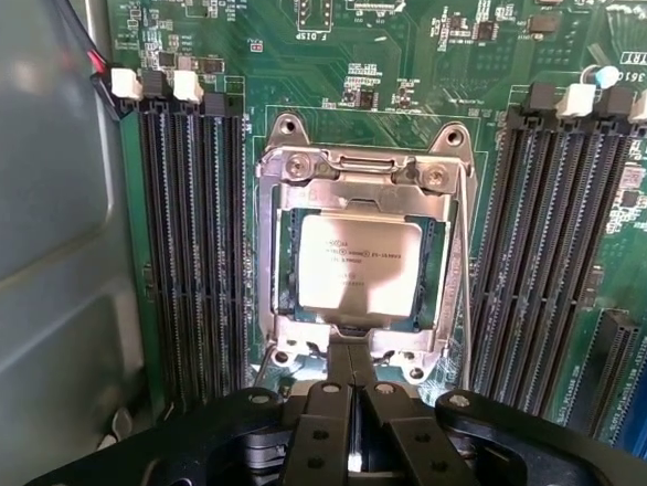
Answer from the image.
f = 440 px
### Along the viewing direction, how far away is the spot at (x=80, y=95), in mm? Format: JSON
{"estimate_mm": 139}

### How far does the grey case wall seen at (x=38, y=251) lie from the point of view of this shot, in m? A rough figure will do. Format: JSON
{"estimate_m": 0.13}

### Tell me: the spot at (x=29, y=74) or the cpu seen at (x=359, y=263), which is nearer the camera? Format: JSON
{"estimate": "spot at (x=29, y=74)"}

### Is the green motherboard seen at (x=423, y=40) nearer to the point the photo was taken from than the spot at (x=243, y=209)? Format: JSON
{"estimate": true}

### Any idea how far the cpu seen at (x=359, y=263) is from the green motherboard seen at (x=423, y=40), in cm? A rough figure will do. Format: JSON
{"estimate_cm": 8}

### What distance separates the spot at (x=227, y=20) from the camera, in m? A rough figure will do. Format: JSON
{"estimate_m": 0.14}

